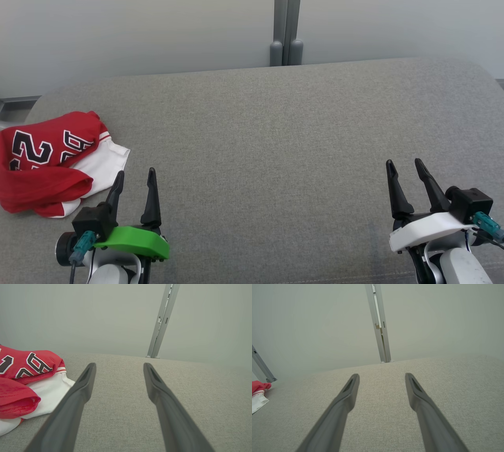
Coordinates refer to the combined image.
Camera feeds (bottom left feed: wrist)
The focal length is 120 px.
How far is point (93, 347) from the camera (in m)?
0.770
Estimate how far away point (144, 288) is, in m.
0.622
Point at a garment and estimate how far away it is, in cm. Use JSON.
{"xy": [4, 383], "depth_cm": 18.7}
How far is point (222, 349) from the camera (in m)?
0.797
